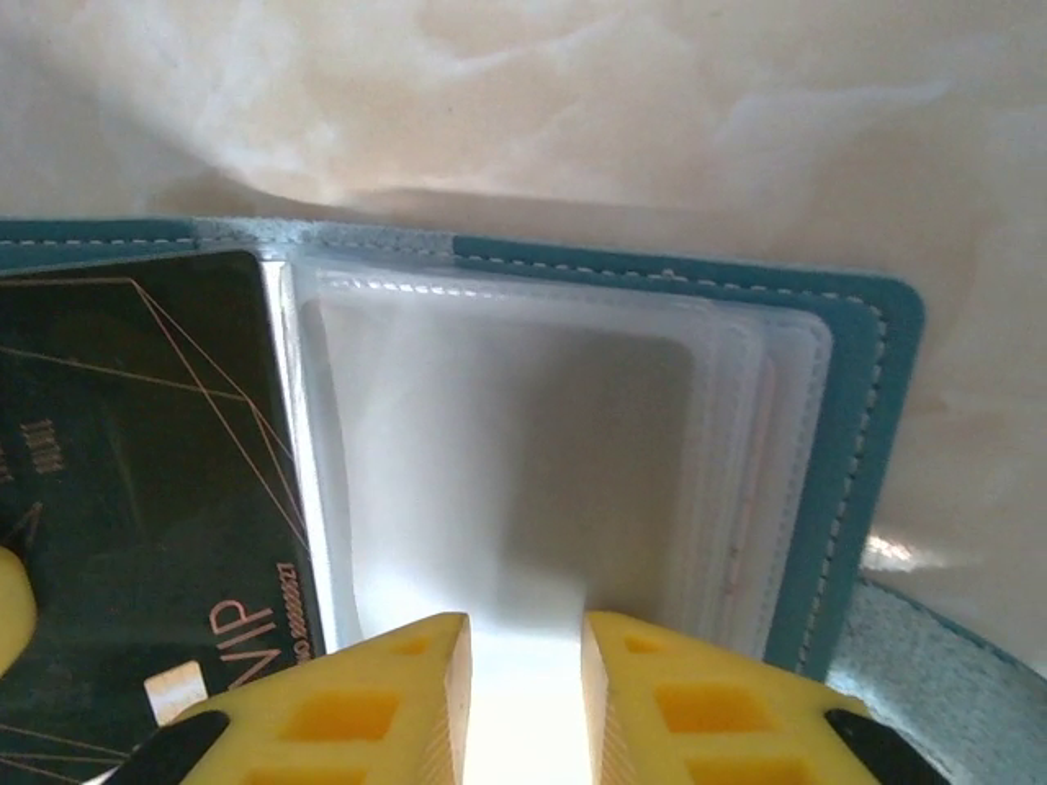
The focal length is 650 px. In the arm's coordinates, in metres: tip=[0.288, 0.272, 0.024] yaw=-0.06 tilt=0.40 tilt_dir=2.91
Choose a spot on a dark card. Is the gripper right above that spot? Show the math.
Dark card: at (151, 511)
Spot straight below the gripper: (538, 623)
Offset right in the image ≈ -0.055 m
Offset up in the image ≈ 0.017 m
Image right, in the arm's axes = (cos(yaw), sin(yaw)) = (cos(-0.06), sin(-0.06)) = (0.998, -0.060)
Image up, in the arm's axes = (-sin(yaw), cos(yaw)) = (0.060, 0.998)
Move = offset right · image right + offset up · image up = -0.055 · (0.998, -0.060) + 0.017 · (0.060, 0.998) = (-0.054, 0.020) m
Target = tip + move = (0.288, 0.272) + (-0.054, 0.020) = (0.234, 0.292) m
Distance to move = √((-0.054)² + 0.020²) = 0.058 m
Lined up (within 0.02 m)? 0.058 ≥ 0.02, so no
